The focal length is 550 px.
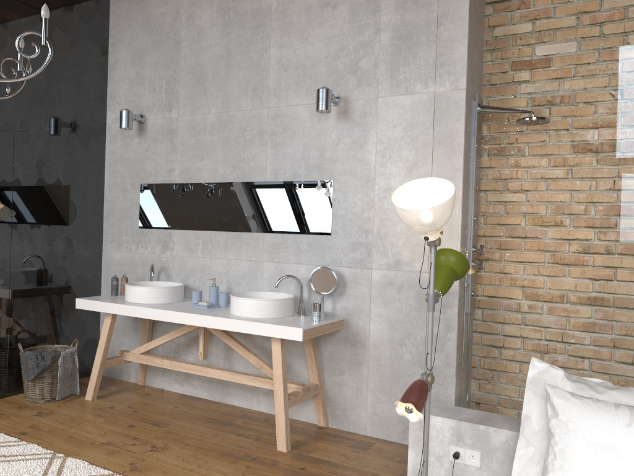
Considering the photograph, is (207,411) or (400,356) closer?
(400,356)

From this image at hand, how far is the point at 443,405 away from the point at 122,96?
3717mm

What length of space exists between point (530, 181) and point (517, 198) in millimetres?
95

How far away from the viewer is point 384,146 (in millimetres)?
3590

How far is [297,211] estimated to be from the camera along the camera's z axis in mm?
3899

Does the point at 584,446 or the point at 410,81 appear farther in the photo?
the point at 410,81

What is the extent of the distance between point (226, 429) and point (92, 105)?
9.76ft

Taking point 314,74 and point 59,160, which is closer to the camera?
point 314,74

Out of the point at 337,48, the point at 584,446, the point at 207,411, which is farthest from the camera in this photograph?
the point at 207,411

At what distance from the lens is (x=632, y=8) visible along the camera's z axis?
2364mm

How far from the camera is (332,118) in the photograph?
3.78 m

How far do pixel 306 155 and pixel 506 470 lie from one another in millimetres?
2353

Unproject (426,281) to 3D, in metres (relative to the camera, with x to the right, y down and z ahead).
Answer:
(0.69, 0.27, 3.45)

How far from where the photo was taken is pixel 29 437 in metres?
3.41

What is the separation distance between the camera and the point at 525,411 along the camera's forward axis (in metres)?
2.25

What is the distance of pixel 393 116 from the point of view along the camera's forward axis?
3.56m

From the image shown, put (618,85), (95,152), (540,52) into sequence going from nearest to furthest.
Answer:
(618,85) < (540,52) < (95,152)

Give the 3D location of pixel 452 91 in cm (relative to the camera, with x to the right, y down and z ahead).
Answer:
(68, -73, 274)

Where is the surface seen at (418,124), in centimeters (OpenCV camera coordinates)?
(65, -72, 348)

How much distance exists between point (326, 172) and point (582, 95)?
176 cm

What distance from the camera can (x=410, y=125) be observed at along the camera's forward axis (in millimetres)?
3505

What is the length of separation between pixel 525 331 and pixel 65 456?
259cm

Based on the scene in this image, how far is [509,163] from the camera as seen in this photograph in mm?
2605
